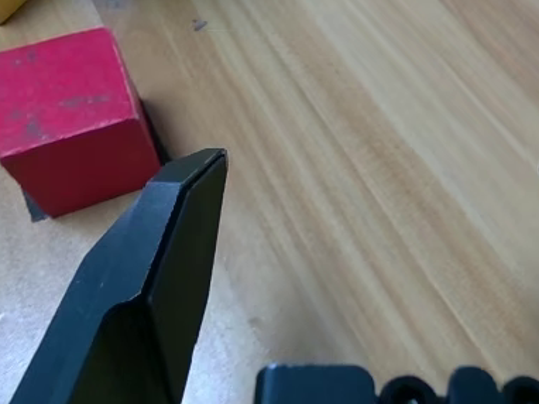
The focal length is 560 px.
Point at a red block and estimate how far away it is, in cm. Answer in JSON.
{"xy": [65, 117], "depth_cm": 16.0}
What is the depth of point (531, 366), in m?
0.166
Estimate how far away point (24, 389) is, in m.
0.067
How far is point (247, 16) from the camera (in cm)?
23.9
